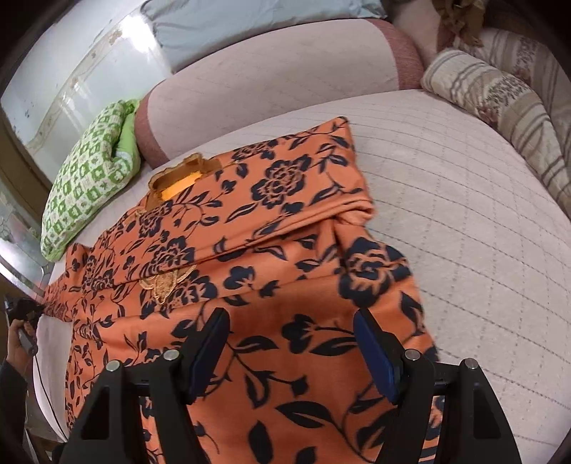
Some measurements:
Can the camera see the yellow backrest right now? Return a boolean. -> False
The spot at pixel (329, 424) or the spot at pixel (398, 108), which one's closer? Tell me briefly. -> That's the spot at pixel (329, 424).
